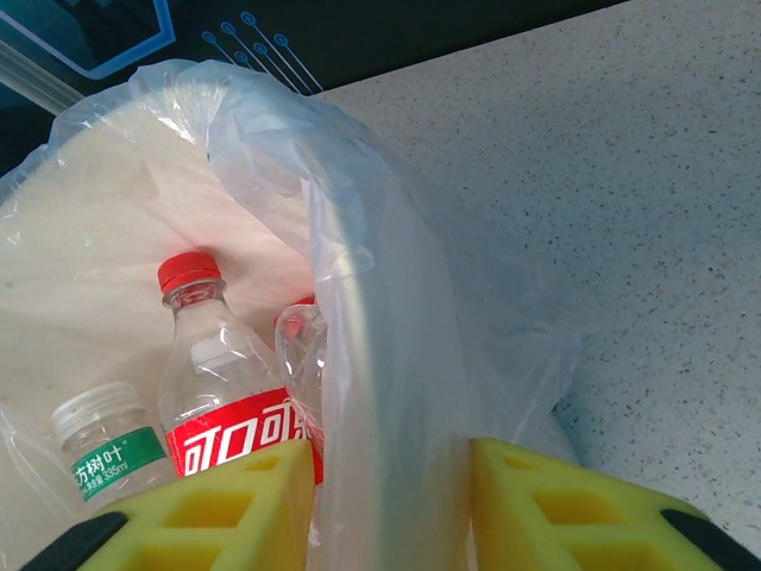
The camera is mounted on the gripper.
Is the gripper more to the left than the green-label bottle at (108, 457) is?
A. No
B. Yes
A
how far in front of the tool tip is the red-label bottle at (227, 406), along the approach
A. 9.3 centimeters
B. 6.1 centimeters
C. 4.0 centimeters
A
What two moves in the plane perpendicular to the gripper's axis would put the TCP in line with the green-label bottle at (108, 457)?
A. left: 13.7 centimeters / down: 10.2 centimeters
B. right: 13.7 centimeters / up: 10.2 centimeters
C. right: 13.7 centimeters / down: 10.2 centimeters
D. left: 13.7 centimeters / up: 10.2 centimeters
A
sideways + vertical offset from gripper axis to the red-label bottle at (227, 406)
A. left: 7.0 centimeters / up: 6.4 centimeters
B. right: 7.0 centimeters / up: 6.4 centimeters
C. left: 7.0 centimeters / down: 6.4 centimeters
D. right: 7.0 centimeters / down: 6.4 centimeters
C
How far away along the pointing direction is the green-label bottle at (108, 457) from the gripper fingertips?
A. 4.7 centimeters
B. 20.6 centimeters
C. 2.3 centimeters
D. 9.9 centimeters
D
